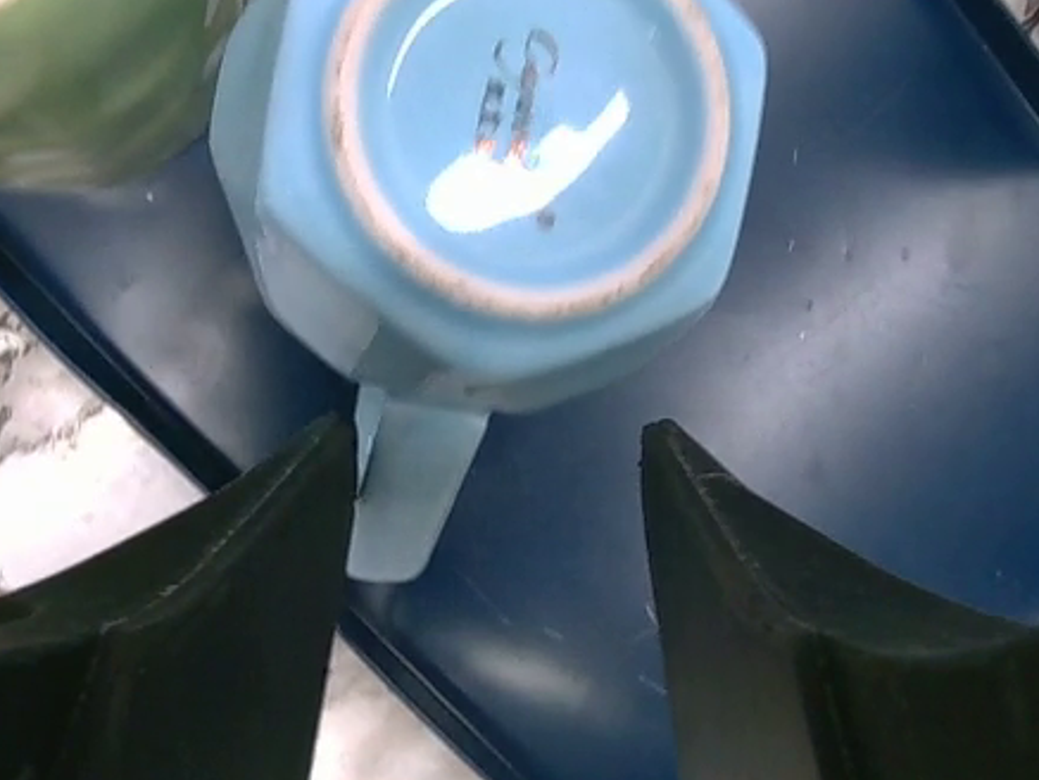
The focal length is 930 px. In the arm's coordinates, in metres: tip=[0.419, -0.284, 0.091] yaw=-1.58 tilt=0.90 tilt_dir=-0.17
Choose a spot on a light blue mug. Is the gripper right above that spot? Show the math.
Light blue mug: pixel (490, 98)
Where the gripper would land: (450, 405)
Offset right in the picture ≈ -0.007 m, after correcting for the viewing angle (in raw pixels, the point is right of the landing spot)
Offset up in the picture ≈ 0.043 m
Picture right, in the arm's axes = (cos(yaw), sin(yaw)) = (cos(-1.58), sin(-1.58)) = (-0.009, -1.000)
Picture up, in the arm's axes = (-sin(yaw), cos(yaw)) = (1.000, -0.009)
Move = offset right · picture right + offset up · picture up = -0.007 · (-0.009, -1.000) + 0.043 · (1.000, -0.009) = (0.043, 0.007) m
Goal = tip + move = (0.419, -0.284) + (0.043, 0.007) = (0.462, -0.277) m
Distance to move = √(0.043² + 0.007²) = 0.044 m
Lined up (within 0.02 m)? 0.044 ≥ 0.02, so no
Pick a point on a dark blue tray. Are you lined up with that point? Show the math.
Dark blue tray: pixel (961, 353)
Where the gripper would land: (450, 405)
Offset right in the picture ≈ 0.133 m
Offset up in the picture ≈ 0.011 m
Picture right, in the arm's axes = (cos(yaw), sin(yaw)) = (cos(-1.58), sin(-1.58)) = (-0.009, -1.000)
Picture up, in the arm's axes = (-sin(yaw), cos(yaw)) = (1.000, -0.009)
Move = offset right · picture right + offset up · picture up = 0.133 · (-0.009, -1.000) + 0.011 · (1.000, -0.009) = (0.010, -0.133) m
Goal = tip + move = (0.419, -0.284) + (0.010, -0.133) = (0.429, -0.417) m
Distance to move = √(0.010² + (-0.133)²) = 0.133 m
Lined up (within 0.02 m)? 0.133 ≥ 0.02, so no
